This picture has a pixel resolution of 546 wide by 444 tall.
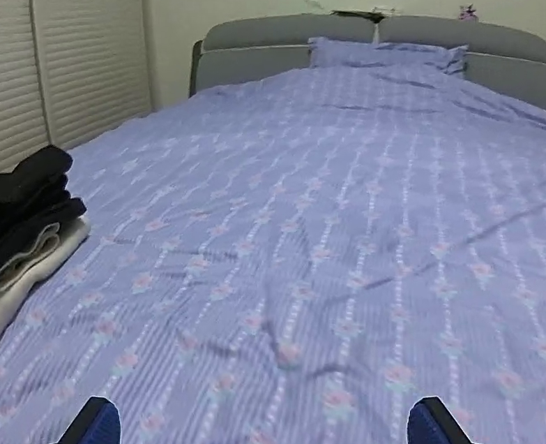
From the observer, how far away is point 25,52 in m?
1.531

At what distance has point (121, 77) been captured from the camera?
7.332 feet

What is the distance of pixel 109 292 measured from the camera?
45.3cm

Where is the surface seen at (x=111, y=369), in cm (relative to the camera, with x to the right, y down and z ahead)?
(-14.5, 12.9, 34.8)

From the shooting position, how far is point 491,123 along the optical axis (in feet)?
4.187

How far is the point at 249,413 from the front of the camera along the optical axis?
0.300m

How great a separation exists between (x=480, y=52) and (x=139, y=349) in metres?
1.901

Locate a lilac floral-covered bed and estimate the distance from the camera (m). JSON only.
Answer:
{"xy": [327, 254], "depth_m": 0.498}

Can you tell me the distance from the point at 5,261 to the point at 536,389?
1.845 feet

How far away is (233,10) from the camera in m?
2.222

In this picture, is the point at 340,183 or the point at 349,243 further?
the point at 340,183

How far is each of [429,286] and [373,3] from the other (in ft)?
6.575

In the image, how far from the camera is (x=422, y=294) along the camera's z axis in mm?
427

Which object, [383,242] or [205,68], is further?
[205,68]

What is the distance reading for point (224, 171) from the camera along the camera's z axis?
789 mm

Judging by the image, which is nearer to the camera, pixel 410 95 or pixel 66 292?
pixel 66 292

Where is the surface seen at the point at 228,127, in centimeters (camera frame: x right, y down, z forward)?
(-12.0, -26.1, 115.4)

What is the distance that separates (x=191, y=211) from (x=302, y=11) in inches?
74.28
